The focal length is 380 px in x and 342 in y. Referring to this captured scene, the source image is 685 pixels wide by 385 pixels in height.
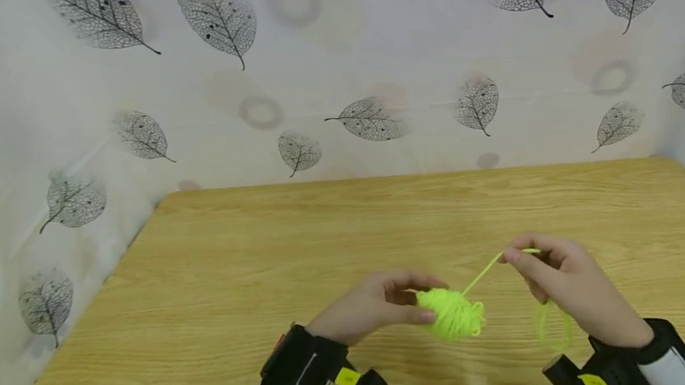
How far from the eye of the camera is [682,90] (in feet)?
1.944

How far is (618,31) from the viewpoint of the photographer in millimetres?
513

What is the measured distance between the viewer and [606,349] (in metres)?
0.311

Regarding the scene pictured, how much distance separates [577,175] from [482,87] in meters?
0.276

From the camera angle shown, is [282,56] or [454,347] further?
[282,56]

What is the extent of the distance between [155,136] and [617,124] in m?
0.825

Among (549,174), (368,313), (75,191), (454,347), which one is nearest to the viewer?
(368,313)

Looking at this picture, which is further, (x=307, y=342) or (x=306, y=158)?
(x=306, y=158)

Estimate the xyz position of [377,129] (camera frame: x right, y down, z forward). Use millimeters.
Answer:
(63, -124, 672)

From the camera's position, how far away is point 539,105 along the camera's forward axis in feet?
2.039

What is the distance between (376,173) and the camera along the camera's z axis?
75.2 centimetres

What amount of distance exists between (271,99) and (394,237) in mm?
321

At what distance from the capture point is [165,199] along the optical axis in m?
0.789

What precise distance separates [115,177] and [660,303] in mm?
830

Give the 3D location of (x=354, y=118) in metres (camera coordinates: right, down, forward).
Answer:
(0.020, -0.142, 0.656)

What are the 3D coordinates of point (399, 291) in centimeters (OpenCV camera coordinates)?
(6.2, 11.7, 42.6)

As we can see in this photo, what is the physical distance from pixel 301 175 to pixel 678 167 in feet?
2.328

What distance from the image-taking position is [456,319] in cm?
36.5

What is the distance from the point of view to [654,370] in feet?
0.916

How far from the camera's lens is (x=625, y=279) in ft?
1.646

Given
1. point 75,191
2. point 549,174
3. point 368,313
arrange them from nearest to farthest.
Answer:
1. point 368,313
2. point 75,191
3. point 549,174

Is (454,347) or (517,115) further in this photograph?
(517,115)

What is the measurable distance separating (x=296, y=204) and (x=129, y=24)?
1.314 feet
